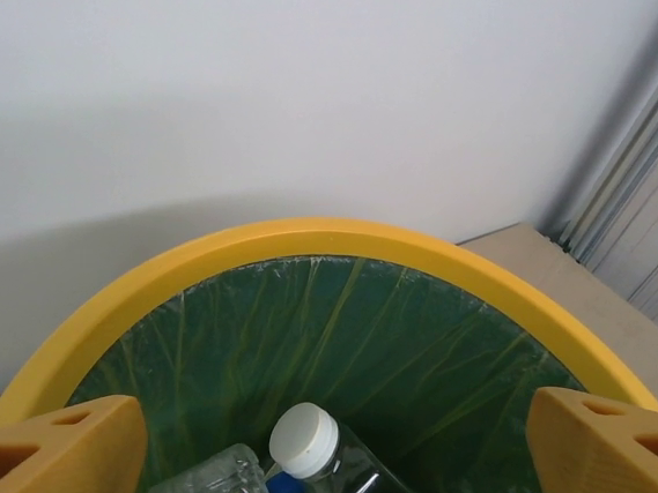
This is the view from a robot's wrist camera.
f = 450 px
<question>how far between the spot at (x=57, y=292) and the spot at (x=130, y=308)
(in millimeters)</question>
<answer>293 mm</answer>
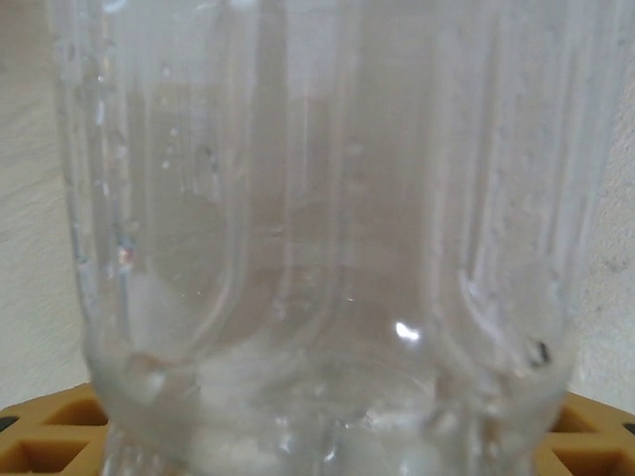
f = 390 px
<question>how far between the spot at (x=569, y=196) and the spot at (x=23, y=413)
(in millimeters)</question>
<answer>124 mm</answer>
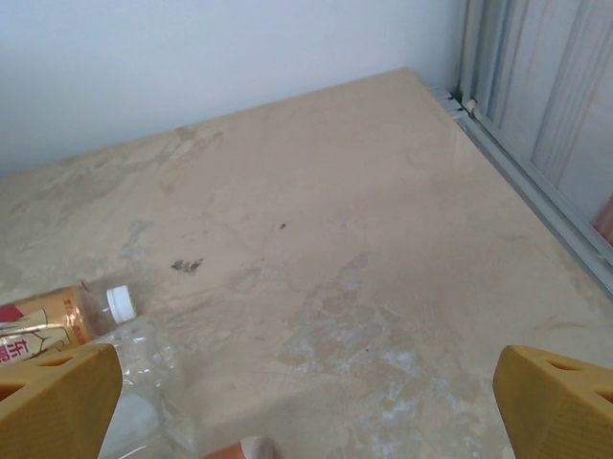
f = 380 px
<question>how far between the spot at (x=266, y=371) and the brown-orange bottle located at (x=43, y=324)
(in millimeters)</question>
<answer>170 mm</answer>
